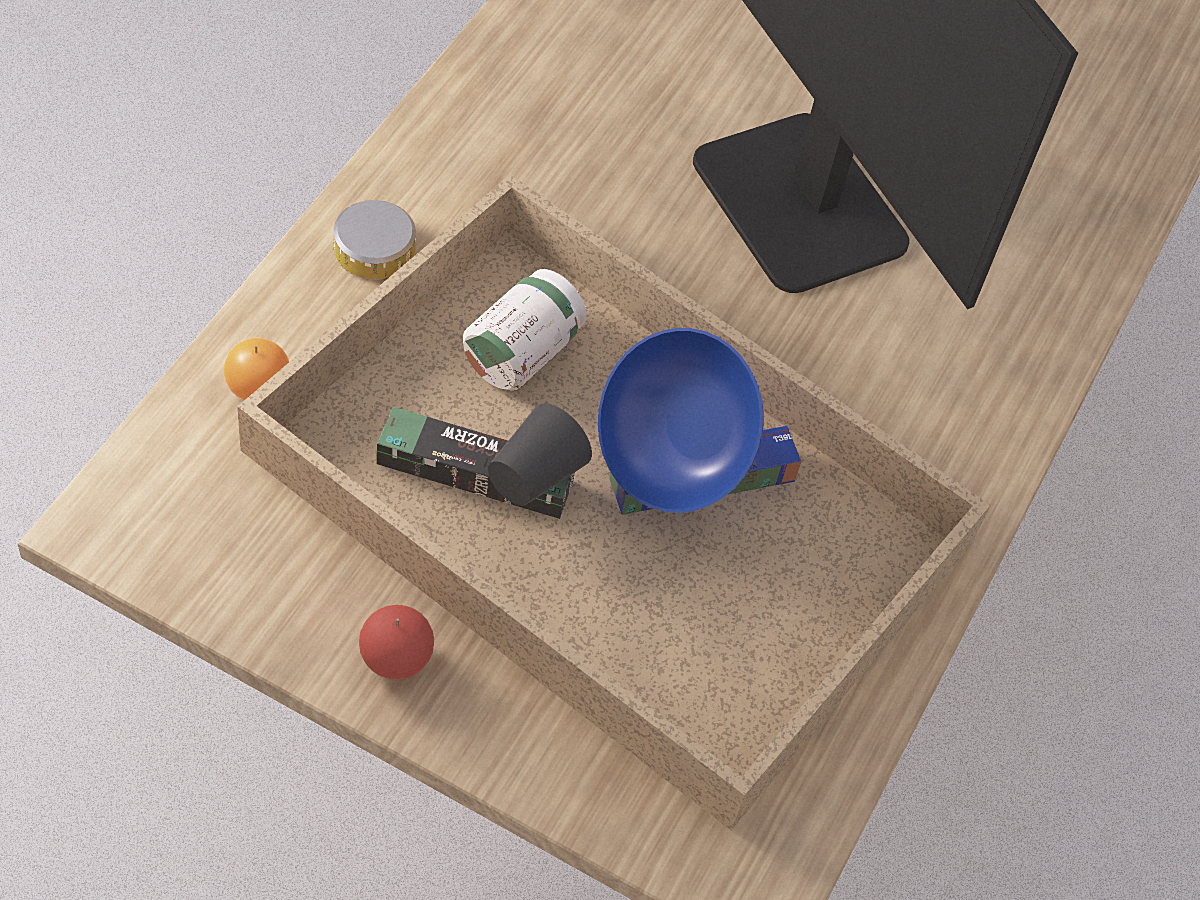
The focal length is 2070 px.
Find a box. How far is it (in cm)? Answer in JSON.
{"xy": [453, 458], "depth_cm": 198.4}
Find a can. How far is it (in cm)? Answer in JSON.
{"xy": [374, 239], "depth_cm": 213.0}
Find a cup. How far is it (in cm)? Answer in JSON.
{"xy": [539, 455], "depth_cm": 191.6}
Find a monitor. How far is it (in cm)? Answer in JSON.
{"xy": [911, 125], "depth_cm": 199.1}
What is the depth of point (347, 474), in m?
2.01
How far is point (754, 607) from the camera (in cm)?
197.0
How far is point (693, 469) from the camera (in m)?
1.99
